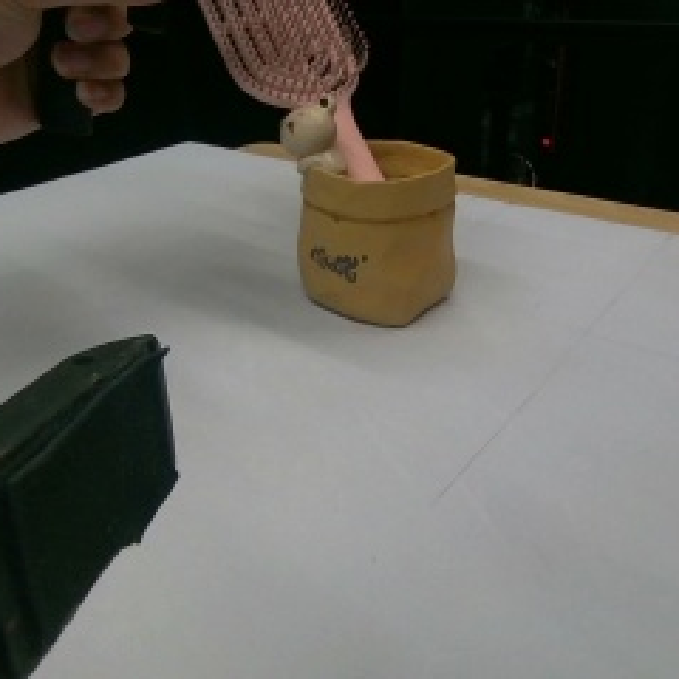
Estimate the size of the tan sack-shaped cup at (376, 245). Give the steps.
Real span: about 9.9 cm
Edge pixels: (376, 142), (376, 323)
Apparent span = 323 - 142 = 181 px
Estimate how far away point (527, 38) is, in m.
1.136
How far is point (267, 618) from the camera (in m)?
0.177
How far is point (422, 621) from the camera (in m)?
0.174
